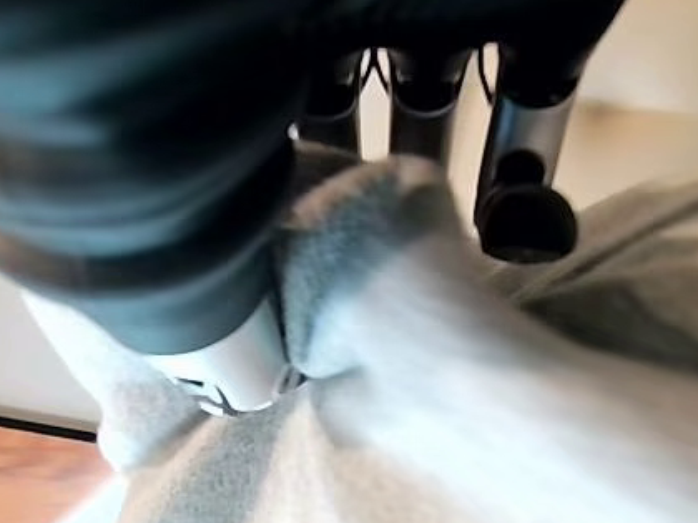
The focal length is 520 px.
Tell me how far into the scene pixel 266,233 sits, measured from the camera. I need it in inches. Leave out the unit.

3

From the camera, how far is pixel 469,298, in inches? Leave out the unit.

4

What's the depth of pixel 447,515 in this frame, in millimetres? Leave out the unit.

104

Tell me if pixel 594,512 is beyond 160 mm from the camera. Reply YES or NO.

NO

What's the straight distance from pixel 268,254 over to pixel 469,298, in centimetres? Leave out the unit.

4

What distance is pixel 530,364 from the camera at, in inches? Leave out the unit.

4

